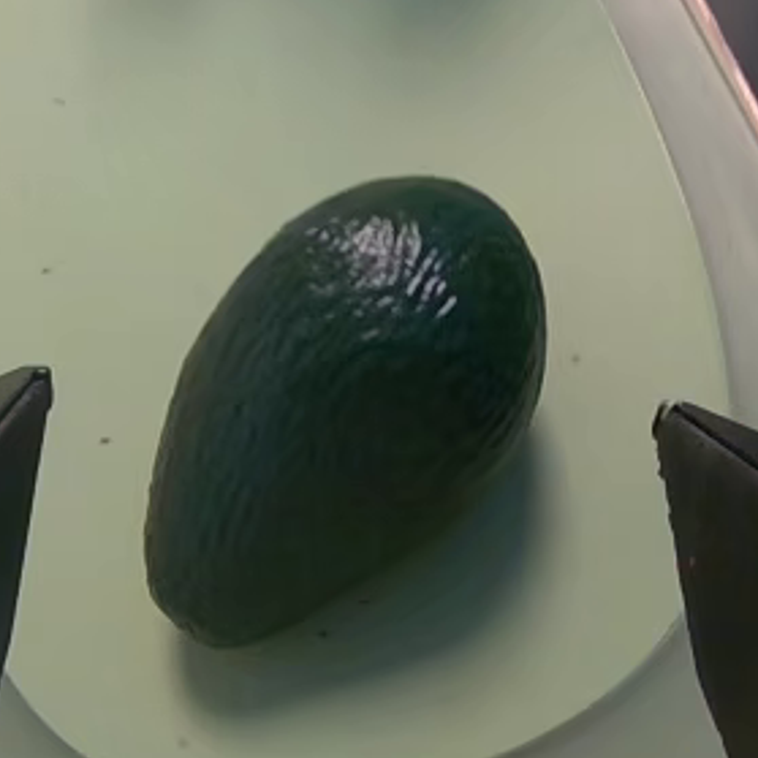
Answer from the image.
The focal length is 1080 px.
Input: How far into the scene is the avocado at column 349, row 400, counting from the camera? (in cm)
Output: Around 16.4 centimeters.
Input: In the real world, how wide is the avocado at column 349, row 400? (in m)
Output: Something like 0.052 meters.
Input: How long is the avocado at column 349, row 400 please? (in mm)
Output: 90 millimeters or so.
